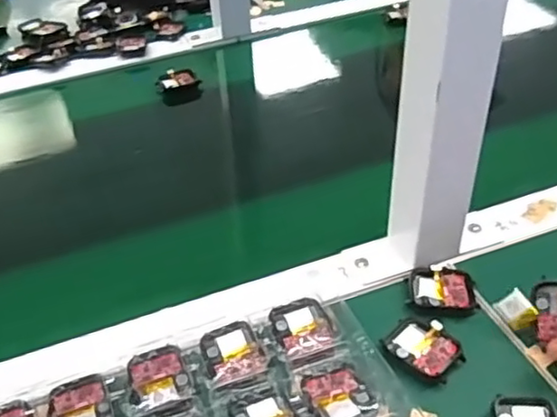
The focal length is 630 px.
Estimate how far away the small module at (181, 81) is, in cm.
72.3
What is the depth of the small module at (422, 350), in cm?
40.4
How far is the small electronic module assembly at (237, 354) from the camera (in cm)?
40.6
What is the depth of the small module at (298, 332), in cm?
41.7
